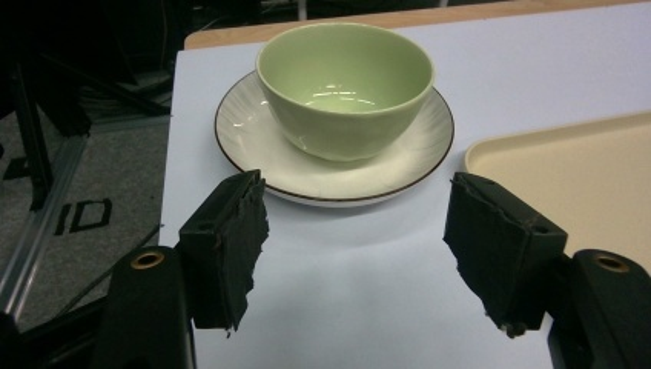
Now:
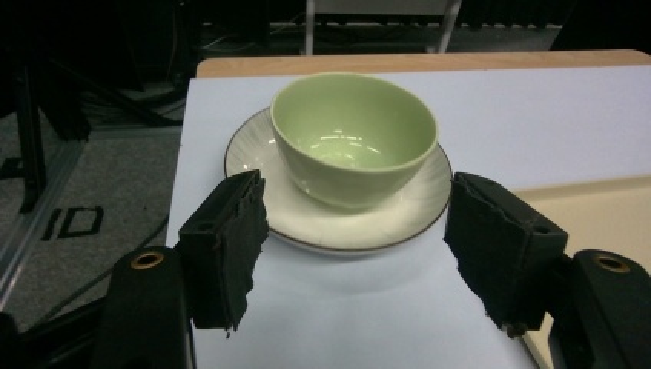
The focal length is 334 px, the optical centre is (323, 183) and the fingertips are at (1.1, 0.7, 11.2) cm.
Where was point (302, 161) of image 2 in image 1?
[292, 111]
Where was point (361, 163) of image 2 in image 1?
[355, 111]
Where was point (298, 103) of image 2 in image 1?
[286, 58]
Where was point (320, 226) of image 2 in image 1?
[318, 182]
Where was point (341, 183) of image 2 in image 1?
[336, 133]
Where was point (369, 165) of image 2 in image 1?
[363, 110]
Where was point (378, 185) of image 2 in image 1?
[375, 131]
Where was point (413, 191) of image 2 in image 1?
[413, 142]
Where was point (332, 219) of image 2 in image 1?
[330, 174]
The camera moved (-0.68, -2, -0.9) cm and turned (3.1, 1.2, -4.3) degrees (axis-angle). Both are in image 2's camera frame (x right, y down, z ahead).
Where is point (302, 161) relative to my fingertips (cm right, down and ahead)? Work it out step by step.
Match in image 1: (292, 111)
Lens distortion: small
Corrected for the turn = (292, 111) rotated by (-3.1, -1.2, 4.3) degrees = (290, 127)
Parallax in y = 127 - 161 = -34 px
Pixels from centre = 127 - 183 = -56 px
Depth = (focal length * move down - pixels from centre * move ahead) / parallax = (334 * (-2) - (-56) * (-0.9)) / (-34) = (-668 - 50.4) / (-34) = -718.4 / (-34) = 21.1 cm
Right of the camera = (x - centre x) * depth / focal length = (302 - 323) * 21.1 / 334 = -1.3 cm
Down from the camera = (y - centre y) * depth / focal length = (161 - 183) * 21.1 / 334 = -1.4 cm
Offset = (right, down, depth) - fingertips = (-1.3, -1.4, 21.1) - (1.1, 0.7, 11.2) = (-2.4, -2.1, 9.9) cm
Between the fingers? no
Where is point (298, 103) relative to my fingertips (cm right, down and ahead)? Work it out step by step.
Match in image 1: (286, 58)
Lens distortion: small
Corrected for the turn = (286, 58) rotated by (-3.1, -1.2, 4.3) degrees = (288, 75)
Parallax in y = 75 - 103 = -28 px
Pixels from centre = 75 - 183 = -108 px
Depth = (focal length * move down - pixels from centre * move ahead) / parallax = (334 * (-2) - (-108) * (-0.9)) / (-28) = (-668 - 97.2) / (-28) = -765.2 / (-28) = 27.3 cm
Right of the camera = (x - centre x) * depth / focal length = (298 - 323) * 27.3 / 334 = -2.0 cm
Down from the camera = (y - centre y) * depth / focal length = (103 - 183) * 27.3 / 334 = -6.5 cm
Offset = (right, down, depth) - fingertips = (-2.0, -6.5, 27.3) - (1.1, 0.7, 11.2) = (-3.1, -7.2, 16.1) cm
Between the fingers? no
